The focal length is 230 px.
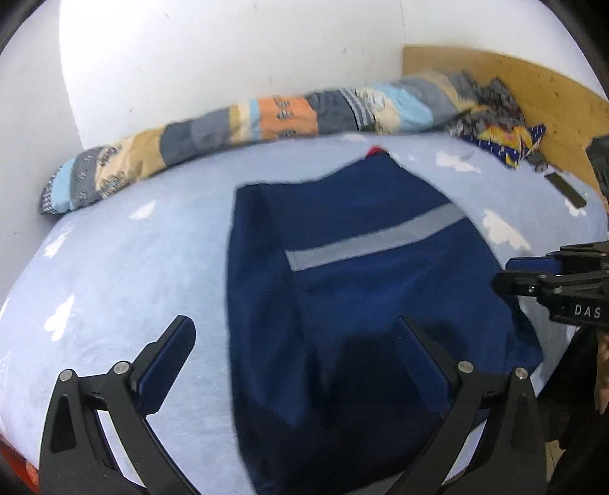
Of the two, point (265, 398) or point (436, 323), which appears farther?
point (436, 323)

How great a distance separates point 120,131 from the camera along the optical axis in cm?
85.1

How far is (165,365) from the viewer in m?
0.07

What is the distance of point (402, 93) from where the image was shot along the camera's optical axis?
641mm

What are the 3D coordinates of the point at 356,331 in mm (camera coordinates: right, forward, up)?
(46, 162, -62)

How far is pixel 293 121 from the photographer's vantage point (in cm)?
62.0

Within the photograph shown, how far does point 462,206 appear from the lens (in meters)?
0.32

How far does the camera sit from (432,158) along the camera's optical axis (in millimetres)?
470

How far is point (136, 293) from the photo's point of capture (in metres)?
0.26

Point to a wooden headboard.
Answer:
(533, 95)

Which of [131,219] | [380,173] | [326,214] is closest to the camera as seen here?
[326,214]

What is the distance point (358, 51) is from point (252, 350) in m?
1.46

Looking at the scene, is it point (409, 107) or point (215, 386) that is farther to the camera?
point (409, 107)

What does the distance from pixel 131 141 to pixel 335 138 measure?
664 mm

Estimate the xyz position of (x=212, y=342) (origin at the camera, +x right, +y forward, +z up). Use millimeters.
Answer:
(-80, 204, -91)

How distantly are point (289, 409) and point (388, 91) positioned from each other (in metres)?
0.93

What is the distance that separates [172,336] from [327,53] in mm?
1374

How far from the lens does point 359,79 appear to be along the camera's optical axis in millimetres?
1042
